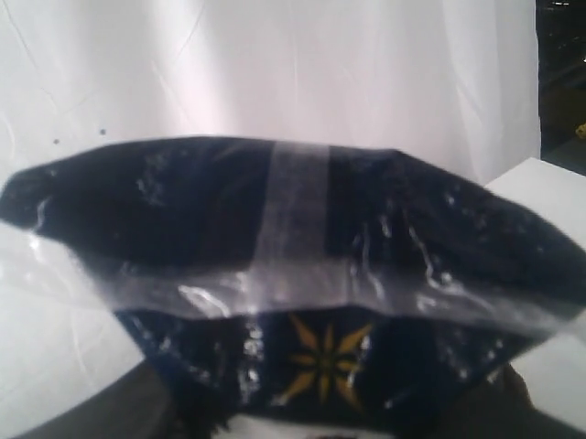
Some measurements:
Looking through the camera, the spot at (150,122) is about 65 cm away.
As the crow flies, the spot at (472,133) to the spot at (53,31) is 78 cm.
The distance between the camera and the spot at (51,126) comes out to 60 cm.
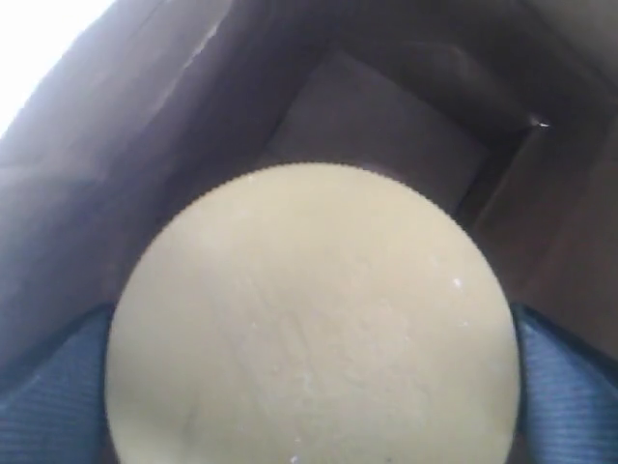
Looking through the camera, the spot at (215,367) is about 10 cm away.
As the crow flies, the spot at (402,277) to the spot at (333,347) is 2 cm.
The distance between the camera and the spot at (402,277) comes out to 11 cm.
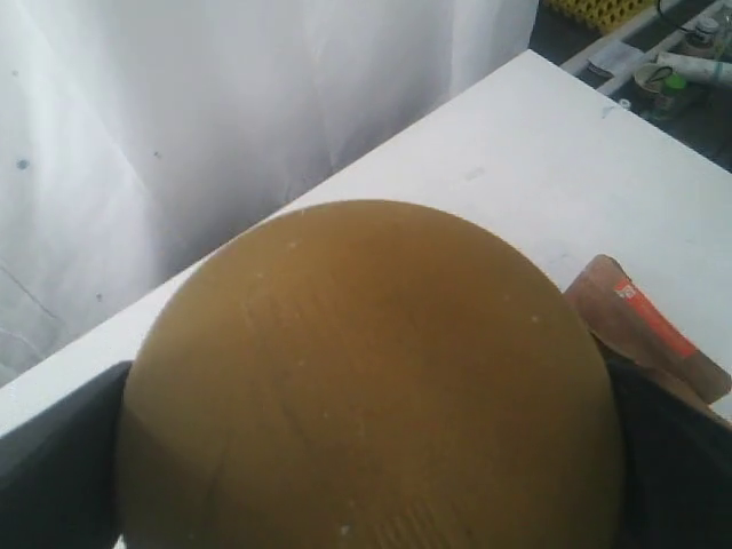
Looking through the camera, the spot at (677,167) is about 71 cm away.
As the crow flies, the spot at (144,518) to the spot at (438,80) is 85 cm.
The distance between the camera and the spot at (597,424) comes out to 8 cm.
